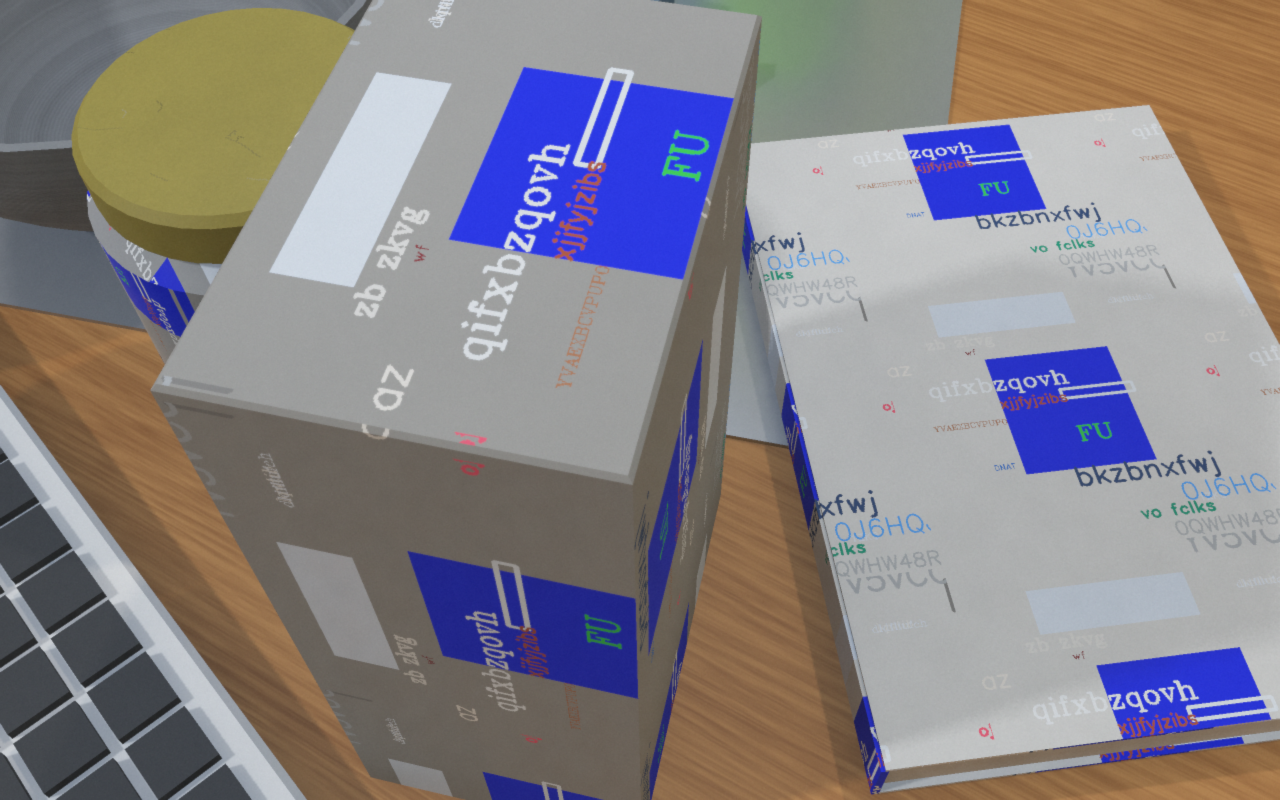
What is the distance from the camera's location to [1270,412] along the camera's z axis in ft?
1.125

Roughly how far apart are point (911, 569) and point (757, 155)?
0.155 meters

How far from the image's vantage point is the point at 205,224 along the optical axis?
25.9 cm

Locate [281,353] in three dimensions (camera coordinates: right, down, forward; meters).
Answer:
(-0.050, -0.007, 0.173)

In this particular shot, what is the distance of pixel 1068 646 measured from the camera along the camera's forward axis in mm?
303

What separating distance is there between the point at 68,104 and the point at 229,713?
25.2cm

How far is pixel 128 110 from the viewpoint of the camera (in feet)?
0.913

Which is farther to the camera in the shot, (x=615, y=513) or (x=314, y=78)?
(x=314, y=78)

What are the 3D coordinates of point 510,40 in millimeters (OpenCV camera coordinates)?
(-22, -62, 212)

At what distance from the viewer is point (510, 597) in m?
0.199

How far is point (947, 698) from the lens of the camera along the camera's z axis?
0.296 meters

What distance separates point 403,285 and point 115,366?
0.775ft

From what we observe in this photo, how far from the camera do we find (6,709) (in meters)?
0.297

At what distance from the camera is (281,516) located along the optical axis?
19.4 cm

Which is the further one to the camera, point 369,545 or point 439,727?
point 439,727

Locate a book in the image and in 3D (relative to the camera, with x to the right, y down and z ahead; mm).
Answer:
(1024,441), at (105, 11, 338)

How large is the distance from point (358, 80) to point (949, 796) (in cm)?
21.6

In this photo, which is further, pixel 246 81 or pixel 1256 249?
pixel 1256 249
